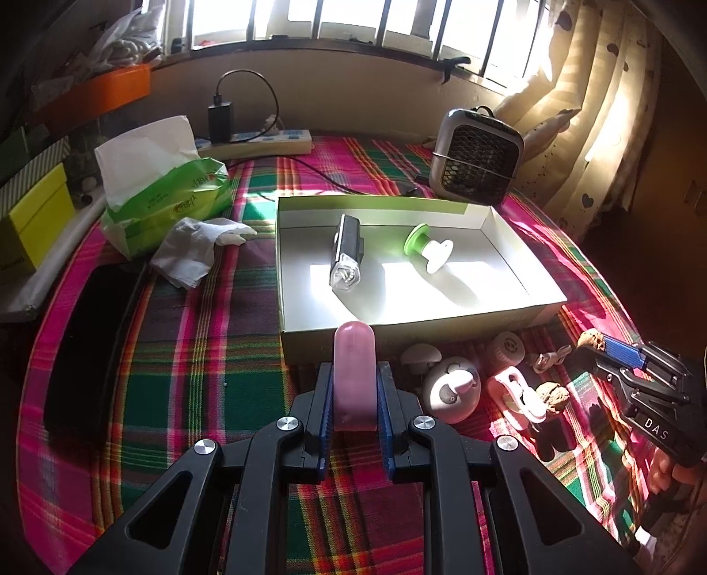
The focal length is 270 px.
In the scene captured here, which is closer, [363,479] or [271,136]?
[363,479]

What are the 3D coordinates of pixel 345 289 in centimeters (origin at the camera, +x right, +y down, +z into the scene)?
(-0.5, -0.9, 20.7)

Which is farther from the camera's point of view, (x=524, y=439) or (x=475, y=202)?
(x=475, y=202)

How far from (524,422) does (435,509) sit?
0.148 metres

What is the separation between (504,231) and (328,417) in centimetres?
27.8

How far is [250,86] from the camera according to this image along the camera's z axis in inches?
15.97

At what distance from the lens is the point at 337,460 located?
0.130 meters

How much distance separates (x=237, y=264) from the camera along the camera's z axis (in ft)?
0.700

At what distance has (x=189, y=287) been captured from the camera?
0.598ft

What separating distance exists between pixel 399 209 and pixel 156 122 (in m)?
0.268

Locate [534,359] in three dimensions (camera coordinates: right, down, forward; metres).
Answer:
(0.148, 0.047, 0.183)

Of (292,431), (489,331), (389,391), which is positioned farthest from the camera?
(489,331)

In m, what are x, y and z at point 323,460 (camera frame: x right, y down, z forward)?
(-0.008, 0.045, 0.068)

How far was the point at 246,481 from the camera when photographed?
0.173 feet

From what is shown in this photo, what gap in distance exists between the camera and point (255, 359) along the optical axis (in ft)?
0.532

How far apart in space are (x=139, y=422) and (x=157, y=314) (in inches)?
3.33

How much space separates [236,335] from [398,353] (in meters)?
0.110

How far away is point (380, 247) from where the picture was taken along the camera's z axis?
249 millimetres

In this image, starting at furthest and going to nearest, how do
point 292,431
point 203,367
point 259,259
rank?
point 259,259 → point 203,367 → point 292,431

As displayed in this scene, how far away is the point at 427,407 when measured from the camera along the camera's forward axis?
146 mm

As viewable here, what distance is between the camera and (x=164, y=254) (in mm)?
193

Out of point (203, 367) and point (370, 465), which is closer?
point (370, 465)

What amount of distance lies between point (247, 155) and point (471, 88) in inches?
22.03
